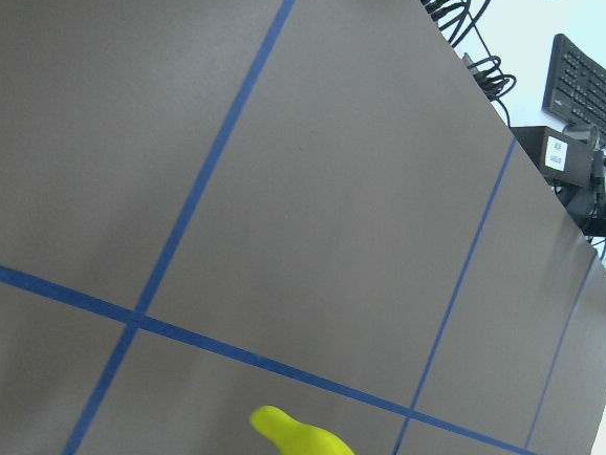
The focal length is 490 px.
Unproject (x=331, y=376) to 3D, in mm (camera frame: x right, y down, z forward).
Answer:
(30, 154, 499)

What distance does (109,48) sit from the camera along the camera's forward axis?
32.0cm

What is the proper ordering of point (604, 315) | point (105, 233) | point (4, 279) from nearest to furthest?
1. point (4, 279)
2. point (105, 233)
3. point (604, 315)

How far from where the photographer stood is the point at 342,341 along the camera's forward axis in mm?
503

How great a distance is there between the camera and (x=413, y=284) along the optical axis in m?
0.571

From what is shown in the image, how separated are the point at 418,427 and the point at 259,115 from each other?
44.9cm

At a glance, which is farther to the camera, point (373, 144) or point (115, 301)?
point (373, 144)

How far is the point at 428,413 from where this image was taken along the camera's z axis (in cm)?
63.0

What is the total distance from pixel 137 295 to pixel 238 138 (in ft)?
0.473

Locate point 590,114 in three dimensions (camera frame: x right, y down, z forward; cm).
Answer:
(62.8, -24.6, 106.7)

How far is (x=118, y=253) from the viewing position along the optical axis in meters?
0.340

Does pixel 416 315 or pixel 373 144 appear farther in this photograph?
pixel 416 315

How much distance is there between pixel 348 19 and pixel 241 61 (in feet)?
0.421

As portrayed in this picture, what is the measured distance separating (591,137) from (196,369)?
95.3 cm

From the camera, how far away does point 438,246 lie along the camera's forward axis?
0.596m

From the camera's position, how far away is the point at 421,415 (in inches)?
24.37

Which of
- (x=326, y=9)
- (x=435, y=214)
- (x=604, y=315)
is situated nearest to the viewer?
(x=326, y=9)

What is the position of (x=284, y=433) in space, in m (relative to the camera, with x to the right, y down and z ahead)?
(-0.010, 0.112, 0.263)

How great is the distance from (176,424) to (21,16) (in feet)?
1.002

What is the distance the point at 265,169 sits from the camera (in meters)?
0.413

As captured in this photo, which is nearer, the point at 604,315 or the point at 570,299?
the point at 570,299

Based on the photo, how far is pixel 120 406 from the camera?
35.3cm

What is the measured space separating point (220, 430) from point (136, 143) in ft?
0.820
